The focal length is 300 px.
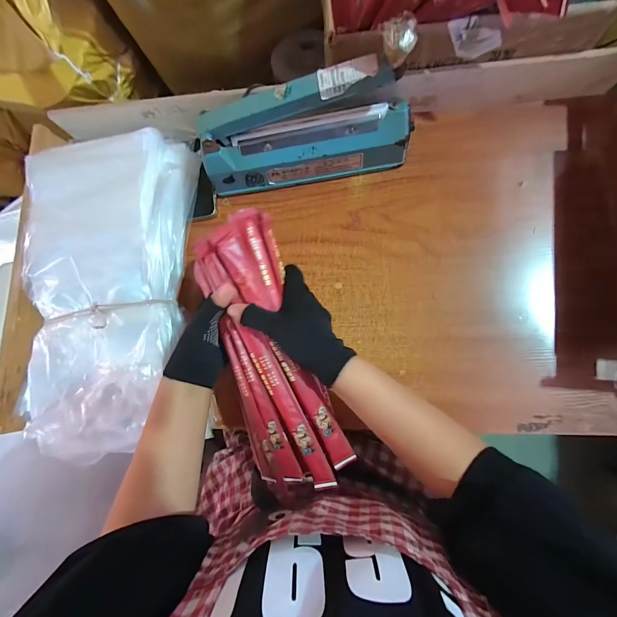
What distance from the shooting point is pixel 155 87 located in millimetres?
716

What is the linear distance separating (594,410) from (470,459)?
27.9 cm

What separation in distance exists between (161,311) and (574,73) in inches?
26.52

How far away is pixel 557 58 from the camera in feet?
1.34

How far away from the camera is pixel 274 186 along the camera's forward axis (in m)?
0.49

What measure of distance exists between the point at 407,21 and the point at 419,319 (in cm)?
35.0

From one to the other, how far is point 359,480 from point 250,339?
250mm

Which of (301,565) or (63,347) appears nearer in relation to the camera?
(301,565)

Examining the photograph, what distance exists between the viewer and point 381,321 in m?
0.46

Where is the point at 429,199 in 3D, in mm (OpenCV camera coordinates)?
(186, -168, 467)

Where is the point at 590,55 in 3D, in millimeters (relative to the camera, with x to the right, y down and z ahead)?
(371, -333, 400)

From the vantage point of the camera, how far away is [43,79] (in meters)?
0.54

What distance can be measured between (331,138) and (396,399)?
359 mm

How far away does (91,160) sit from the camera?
453 mm

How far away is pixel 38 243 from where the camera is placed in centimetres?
44.4

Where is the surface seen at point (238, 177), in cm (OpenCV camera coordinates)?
(-10.7, -20.2, 46.7)

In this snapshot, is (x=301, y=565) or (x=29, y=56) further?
(x=29, y=56)

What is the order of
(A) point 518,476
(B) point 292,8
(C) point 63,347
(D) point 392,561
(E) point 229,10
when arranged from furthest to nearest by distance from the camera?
1. (B) point 292,8
2. (E) point 229,10
3. (C) point 63,347
4. (A) point 518,476
5. (D) point 392,561

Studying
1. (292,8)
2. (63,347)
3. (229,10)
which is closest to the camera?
(63,347)

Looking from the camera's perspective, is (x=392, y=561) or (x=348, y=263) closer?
(x=392, y=561)

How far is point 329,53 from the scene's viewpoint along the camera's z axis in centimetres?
41.0

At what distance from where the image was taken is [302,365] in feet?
1.17
